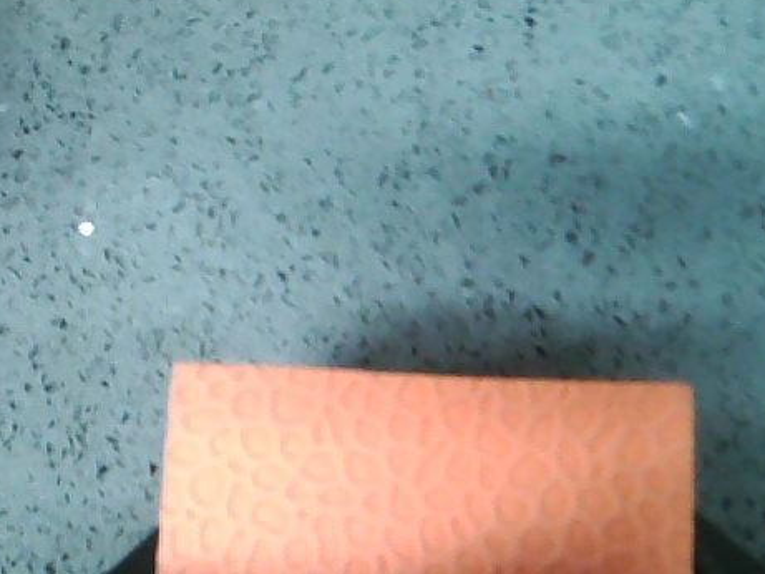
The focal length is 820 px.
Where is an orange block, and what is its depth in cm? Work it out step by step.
Location: (405, 559)
Edge pixels: (159, 555), (691, 565)
Apparent size = √((691 - 159)² + (565 - 555)²) = 532 px
Physical size ≈ 5.7 cm
Distance from the camera = focal length · physical size / apparent size = 820 · 5.7 / 532 = 8.8 cm
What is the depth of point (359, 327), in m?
0.162
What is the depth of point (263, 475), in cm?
9.1
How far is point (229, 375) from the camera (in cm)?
9.3
